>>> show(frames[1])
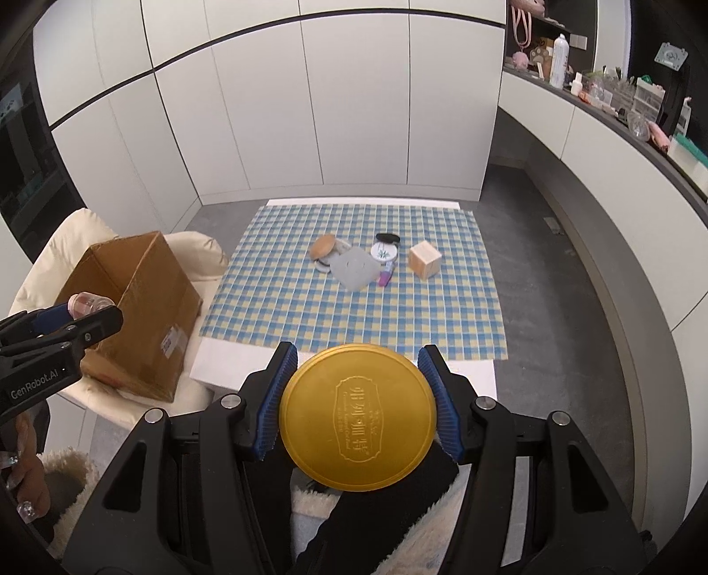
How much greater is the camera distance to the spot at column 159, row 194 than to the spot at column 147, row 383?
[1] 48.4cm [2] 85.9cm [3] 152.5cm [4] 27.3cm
2
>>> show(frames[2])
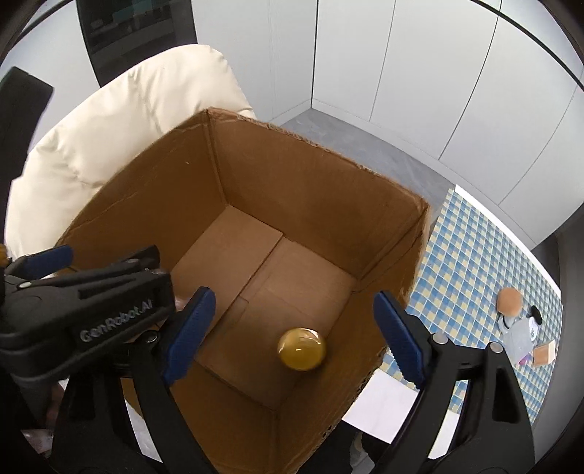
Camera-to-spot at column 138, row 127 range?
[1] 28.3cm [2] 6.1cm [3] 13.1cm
1
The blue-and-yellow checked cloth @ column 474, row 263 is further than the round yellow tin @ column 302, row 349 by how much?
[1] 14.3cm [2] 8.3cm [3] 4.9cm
2
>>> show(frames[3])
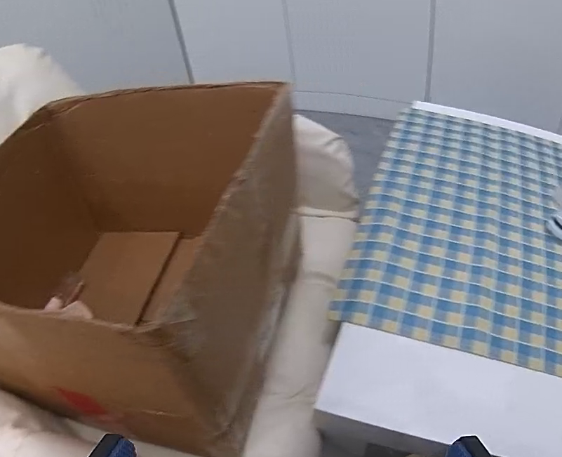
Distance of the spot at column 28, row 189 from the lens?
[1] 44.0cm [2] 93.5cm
1
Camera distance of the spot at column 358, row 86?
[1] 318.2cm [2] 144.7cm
2
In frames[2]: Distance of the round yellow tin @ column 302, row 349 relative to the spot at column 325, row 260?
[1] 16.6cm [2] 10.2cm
1
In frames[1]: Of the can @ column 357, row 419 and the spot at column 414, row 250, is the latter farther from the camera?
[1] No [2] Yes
2
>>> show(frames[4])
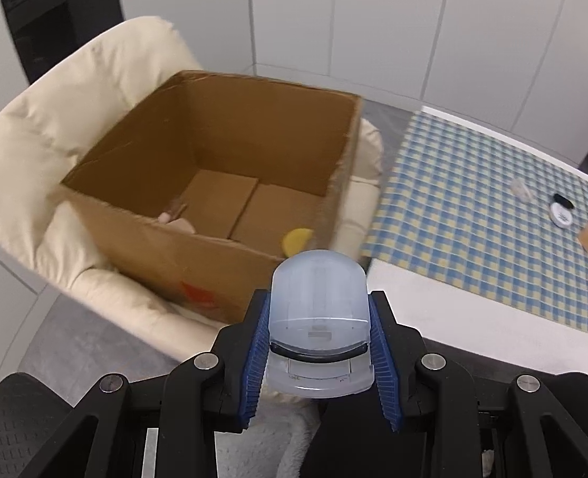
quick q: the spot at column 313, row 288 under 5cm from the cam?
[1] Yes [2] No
2
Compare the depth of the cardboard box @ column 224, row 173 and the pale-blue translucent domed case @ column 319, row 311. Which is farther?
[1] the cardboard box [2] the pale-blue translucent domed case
1
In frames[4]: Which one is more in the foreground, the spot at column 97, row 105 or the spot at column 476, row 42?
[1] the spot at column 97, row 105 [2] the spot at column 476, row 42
1
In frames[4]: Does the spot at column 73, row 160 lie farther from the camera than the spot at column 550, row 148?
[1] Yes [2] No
2
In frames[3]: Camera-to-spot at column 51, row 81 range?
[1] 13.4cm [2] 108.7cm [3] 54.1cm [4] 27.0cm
3
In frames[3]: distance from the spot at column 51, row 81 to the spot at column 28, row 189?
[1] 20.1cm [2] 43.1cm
1
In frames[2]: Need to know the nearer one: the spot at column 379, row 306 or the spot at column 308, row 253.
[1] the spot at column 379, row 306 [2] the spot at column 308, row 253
1
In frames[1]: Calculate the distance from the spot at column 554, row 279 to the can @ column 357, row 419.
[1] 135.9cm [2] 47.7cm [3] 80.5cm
1
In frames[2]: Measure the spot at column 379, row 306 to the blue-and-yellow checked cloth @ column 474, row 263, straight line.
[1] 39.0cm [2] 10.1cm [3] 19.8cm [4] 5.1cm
1
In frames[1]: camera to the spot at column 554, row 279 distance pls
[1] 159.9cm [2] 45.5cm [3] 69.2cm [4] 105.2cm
4
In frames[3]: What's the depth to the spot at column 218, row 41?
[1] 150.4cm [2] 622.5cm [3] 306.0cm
1
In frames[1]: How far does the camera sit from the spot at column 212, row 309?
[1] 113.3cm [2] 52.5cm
2
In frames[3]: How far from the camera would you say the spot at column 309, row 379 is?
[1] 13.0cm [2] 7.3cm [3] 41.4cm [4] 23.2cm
3
